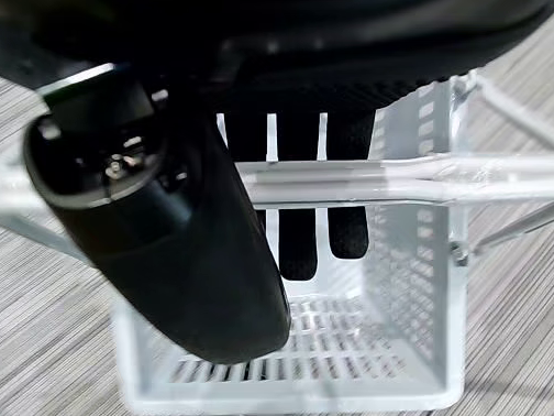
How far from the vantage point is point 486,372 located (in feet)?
1.817

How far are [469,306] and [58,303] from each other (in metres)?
0.725

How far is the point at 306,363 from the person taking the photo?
1.002ft

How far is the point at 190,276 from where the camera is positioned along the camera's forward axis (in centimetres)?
6.7

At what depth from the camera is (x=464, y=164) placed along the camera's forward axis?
5.60 inches

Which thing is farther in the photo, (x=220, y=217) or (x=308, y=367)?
(x=308, y=367)

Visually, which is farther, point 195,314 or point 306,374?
point 306,374

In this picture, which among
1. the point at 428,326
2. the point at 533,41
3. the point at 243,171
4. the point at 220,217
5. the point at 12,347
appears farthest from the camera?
the point at 533,41

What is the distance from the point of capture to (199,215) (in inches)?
2.44

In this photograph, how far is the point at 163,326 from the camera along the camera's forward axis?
76 millimetres

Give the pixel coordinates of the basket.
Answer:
(286,393)

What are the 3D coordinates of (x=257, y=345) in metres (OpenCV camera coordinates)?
(-0.005, 0.038, 0.091)

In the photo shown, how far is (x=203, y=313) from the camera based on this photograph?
7.4 cm

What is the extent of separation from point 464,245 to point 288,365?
18.4cm

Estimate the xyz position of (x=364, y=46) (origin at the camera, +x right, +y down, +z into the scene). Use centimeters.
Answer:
(1.3, -2.5, 5.2)

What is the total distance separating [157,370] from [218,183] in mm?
273

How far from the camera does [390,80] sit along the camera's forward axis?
0.062m

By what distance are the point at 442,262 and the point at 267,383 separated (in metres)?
0.174
